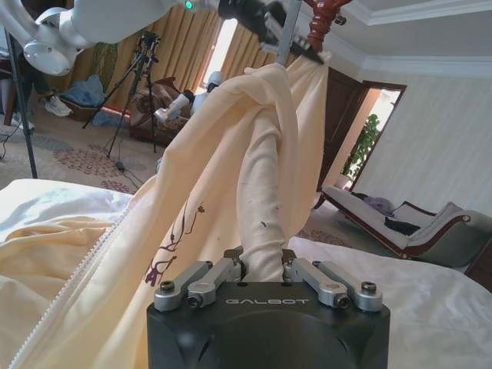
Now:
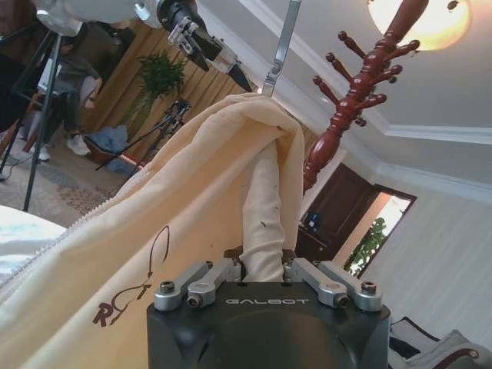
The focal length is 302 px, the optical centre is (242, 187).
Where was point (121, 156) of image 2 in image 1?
[103, 108]
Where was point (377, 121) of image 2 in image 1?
[359, 12]
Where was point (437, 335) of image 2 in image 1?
[434, 211]
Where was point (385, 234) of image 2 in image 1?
[379, 129]
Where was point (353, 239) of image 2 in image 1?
[348, 142]
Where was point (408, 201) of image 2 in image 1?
[398, 92]
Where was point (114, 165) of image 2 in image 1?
[99, 119]
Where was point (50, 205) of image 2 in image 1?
[53, 172]
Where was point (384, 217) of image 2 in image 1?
[377, 113]
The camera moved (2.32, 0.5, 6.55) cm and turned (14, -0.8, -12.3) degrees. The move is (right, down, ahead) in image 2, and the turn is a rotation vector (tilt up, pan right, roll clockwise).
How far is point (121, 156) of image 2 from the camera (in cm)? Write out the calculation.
Match in image 1: (103, 108)
Lens distortion: small
With the camera's turn undone = (103, 108) rotated by (-14, 0.8, 12.3) degrees = (125, 158)
Shift in x = 125 - 121 = 4 px, too small to triangulate
Depth ≈ 415.4 cm
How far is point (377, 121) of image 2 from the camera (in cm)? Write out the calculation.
Match in image 1: (359, 12)
Lens distortion: small
With the camera's turn undone = (359, 12) rotated by (-14, 0.8, 12.3) degrees = (377, 124)
Shift in y = 124 - 121 = 3 px, too small to triangulate
Depth ≈ 400.0 cm
